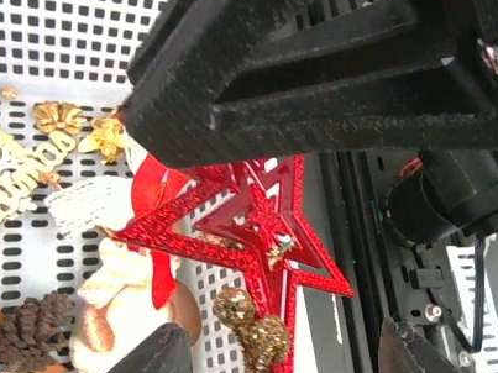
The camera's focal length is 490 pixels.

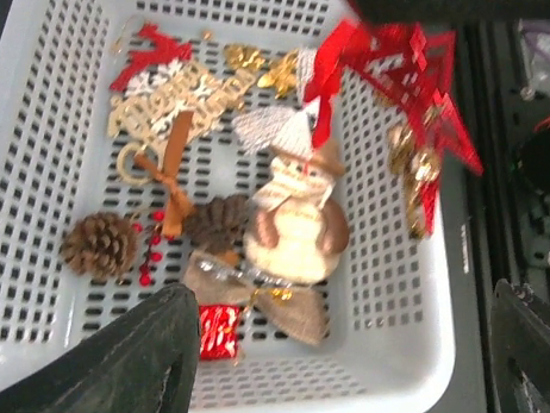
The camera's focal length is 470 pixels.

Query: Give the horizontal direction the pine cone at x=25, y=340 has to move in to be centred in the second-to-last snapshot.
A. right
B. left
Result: A
